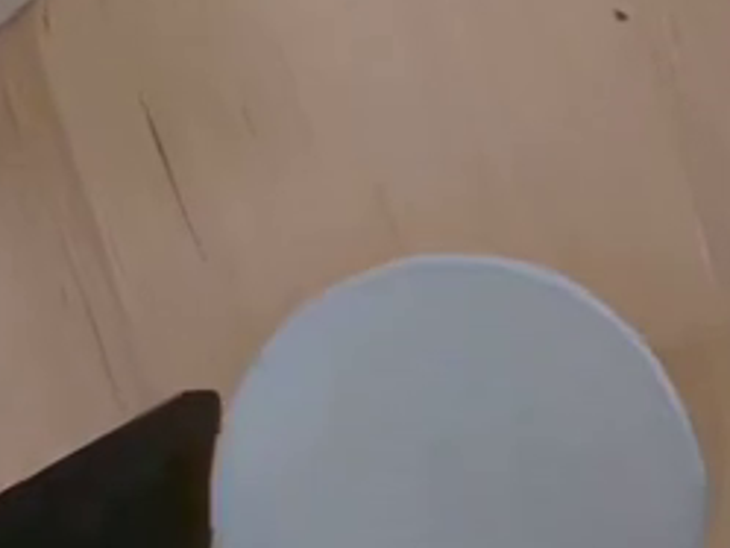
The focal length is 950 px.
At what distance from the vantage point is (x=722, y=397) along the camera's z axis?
0.150m

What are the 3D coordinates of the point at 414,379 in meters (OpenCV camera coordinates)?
(0.005, 0.010, 0.086)

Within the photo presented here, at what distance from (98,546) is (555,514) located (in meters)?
0.039

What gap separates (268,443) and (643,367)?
35mm

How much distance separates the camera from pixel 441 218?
0.153 meters

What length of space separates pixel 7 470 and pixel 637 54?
123 millimetres

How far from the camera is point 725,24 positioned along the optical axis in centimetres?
14.9

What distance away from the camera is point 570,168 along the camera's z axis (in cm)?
15.2

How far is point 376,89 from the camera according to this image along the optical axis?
154 millimetres

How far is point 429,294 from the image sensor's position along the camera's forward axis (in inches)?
3.42

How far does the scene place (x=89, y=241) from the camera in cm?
15.8

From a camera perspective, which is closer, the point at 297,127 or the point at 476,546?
the point at 476,546

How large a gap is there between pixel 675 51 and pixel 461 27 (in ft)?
0.113

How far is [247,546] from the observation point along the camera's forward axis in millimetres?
87

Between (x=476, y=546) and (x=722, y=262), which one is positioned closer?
(x=476, y=546)

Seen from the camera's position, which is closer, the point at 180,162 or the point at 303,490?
the point at 303,490

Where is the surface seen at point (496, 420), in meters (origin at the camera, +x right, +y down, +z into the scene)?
(0.012, 0.013, 0.086)

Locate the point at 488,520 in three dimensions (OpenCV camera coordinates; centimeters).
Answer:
(1.1, 2.2, 8.6)

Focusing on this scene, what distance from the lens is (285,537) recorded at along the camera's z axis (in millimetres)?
87

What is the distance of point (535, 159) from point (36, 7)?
86 mm

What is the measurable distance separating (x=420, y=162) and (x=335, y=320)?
0.232 feet
